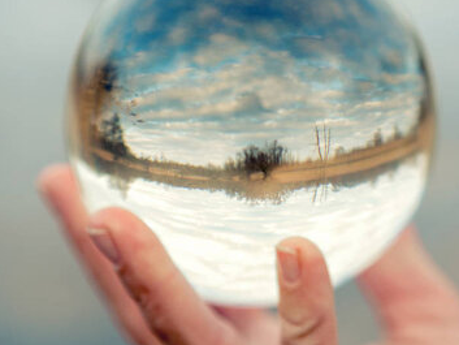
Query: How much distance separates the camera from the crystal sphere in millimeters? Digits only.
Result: 190
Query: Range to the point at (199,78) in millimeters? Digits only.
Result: 192
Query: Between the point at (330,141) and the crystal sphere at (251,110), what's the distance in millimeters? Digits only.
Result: 18
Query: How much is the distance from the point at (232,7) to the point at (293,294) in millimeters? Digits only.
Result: 63
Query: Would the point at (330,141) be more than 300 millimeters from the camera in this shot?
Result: No
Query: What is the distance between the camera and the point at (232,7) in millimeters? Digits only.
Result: 198
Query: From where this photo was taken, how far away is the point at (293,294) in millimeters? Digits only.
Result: 199
